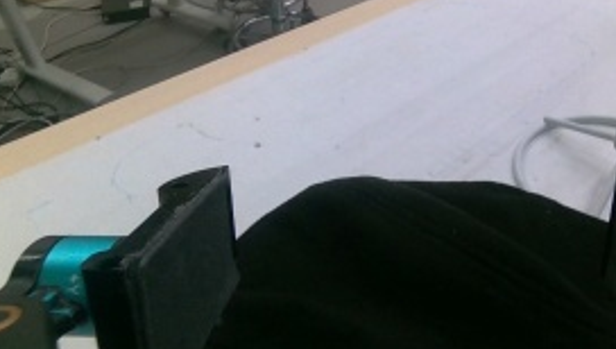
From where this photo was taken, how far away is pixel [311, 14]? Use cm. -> 186.7 cm
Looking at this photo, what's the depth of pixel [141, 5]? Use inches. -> 82.0 in
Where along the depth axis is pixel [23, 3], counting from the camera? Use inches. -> 91.2 in
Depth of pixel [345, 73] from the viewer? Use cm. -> 43.6 cm
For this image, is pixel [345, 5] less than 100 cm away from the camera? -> Nope
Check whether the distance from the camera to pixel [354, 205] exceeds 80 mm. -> Yep
